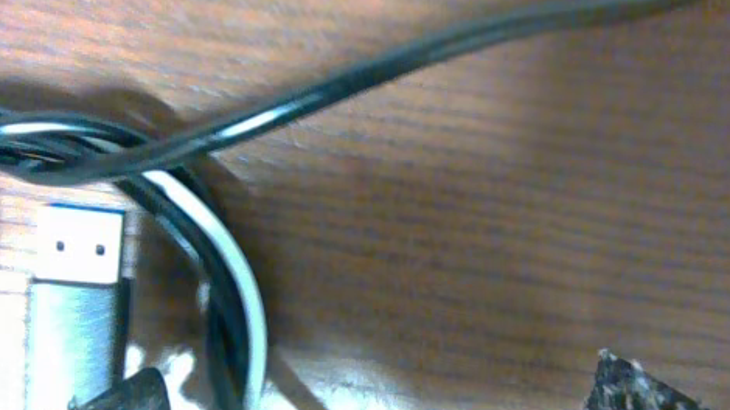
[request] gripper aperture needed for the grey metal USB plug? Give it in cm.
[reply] 2.1 cm.
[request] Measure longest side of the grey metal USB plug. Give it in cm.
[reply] 4.1 cm.
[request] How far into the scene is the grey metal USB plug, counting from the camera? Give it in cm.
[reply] 10.4 cm.
